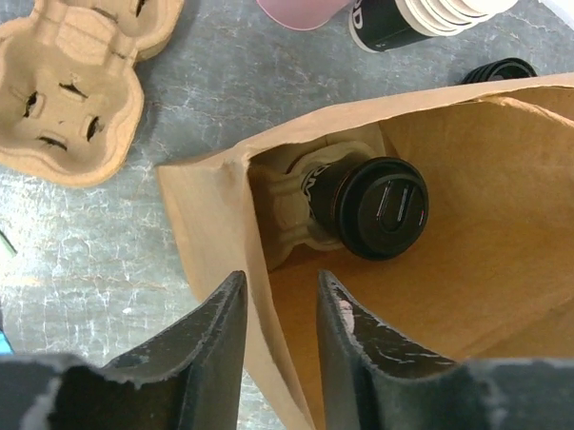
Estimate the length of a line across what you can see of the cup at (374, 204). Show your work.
Actual size ~ 9.4 cm
Edges: (320, 225), (425, 185)
Apparent size = sqrt((425 - 320)**2 + (225 - 185)**2) = 112 px
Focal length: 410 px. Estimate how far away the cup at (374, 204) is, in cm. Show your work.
Depth = focal length * actual size / apparent size = 410 * 9.4 / 112 = 34.4 cm
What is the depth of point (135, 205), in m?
0.389
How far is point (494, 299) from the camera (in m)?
0.257
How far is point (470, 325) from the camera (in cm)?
24.1
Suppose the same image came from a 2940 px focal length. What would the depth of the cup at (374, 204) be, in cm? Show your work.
Depth = focal length * actual size / apparent size = 2940 * 9.4 / 112 = 246.8 cm
